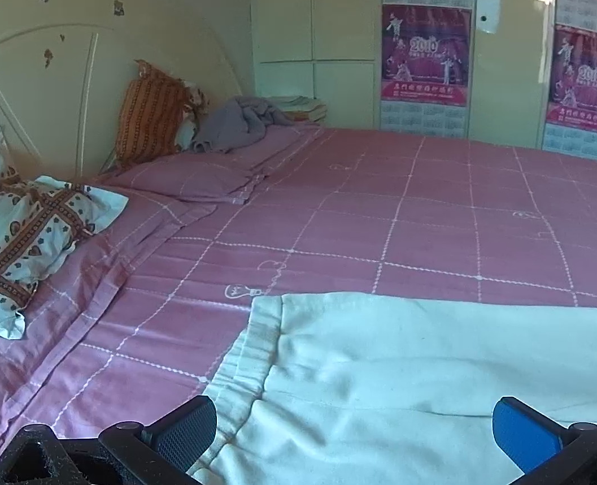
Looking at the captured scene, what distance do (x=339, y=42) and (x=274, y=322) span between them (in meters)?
1.634

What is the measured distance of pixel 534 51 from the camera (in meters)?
1.499

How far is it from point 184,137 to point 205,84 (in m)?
0.384

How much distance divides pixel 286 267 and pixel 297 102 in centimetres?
140.6

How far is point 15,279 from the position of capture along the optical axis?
55.9 cm

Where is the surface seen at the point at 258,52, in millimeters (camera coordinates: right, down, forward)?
(-219, -941, 1931)

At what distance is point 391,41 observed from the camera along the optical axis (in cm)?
170.9

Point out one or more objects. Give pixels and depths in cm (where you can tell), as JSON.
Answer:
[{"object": "cream headboard", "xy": [17, 66]}, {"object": "pink checked bedspread", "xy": [469, 202], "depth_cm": 85.1}, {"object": "orange pillow", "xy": [150, 112], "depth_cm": 108.6}, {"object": "grey garment", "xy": [238, 126], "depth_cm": 126.5}]

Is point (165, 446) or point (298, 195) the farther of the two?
point (298, 195)

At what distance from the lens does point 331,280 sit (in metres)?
0.622

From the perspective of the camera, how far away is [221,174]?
0.988 meters

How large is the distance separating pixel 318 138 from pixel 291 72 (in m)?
0.748

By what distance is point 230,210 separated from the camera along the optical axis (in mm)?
853

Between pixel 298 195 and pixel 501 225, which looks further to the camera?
pixel 298 195

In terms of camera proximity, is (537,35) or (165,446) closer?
(165,446)

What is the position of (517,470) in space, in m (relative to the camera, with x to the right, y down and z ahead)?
(0.202, 0.210, 0.311)

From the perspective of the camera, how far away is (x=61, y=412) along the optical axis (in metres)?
0.427

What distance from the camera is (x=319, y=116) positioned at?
6.198 feet
